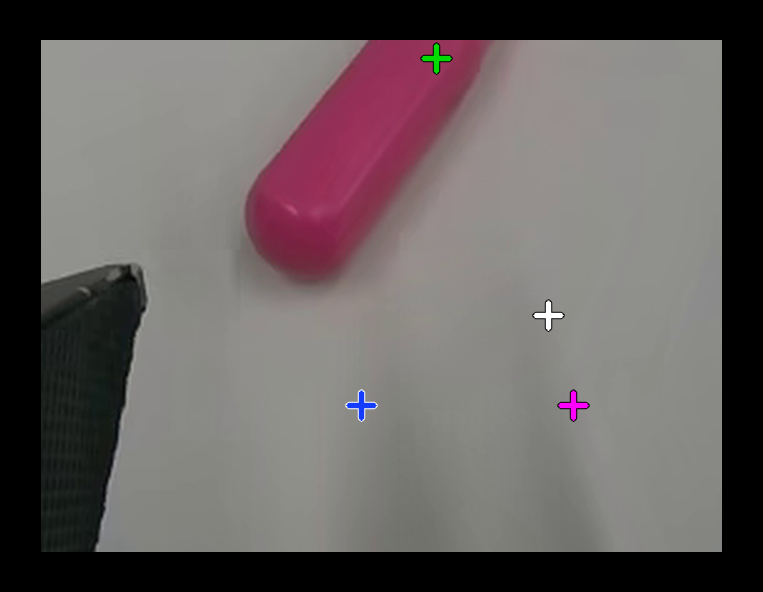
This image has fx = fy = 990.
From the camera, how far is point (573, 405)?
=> Looking through the camera, point (573, 405) is about 164 mm away.
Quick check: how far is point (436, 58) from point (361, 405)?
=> The real-world distance between point (436, 58) and point (361, 405) is approximately 66 mm.
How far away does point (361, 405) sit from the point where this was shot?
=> The depth of point (361, 405) is 169 mm.
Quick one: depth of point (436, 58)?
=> Seen from the camera, point (436, 58) lies at a depth of 184 mm.
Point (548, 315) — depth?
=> Point (548, 315) has a depth from the camera of 173 mm.
